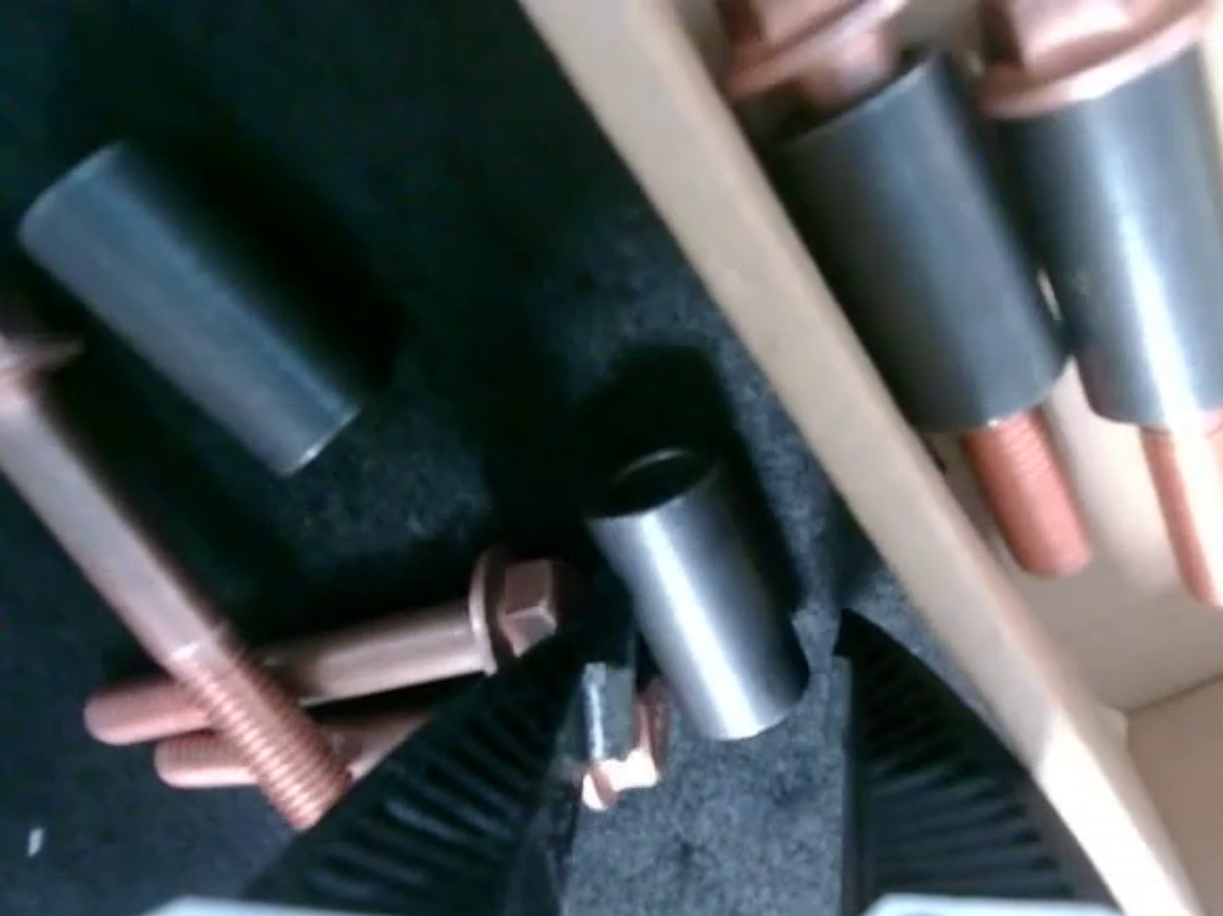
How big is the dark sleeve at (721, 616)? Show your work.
Real span ≈ 4.0 cm
Endpoints: (634, 459), (779, 721)
Apparent span = √((779 − 634)² + (721 − 459)²) = 299 px
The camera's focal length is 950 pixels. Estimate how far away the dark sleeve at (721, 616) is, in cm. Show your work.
Distance = focal length × real span ÷ apparent span = 950 × 4.0 ÷ 299 = 12.7 cm
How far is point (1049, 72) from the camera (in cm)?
9.0
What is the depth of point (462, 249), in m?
0.117
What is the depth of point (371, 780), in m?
0.097
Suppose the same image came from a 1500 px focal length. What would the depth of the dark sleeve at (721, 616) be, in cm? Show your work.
Distance = focal length × real span ÷ apparent span = 1500 × 4.0 ÷ 299 = 20.1 cm
